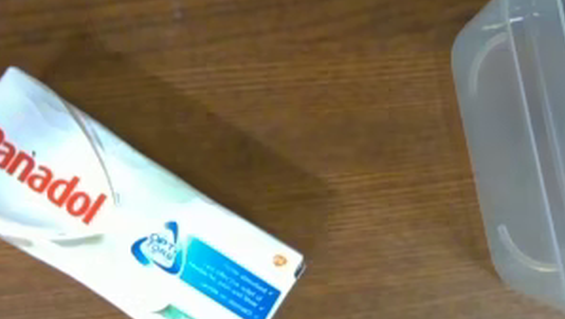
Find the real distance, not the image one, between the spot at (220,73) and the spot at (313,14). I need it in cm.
4cm
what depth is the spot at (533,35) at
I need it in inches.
6in
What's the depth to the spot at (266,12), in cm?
25cm
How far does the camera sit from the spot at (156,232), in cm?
21cm
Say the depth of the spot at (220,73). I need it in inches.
10in
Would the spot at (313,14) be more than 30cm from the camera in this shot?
No
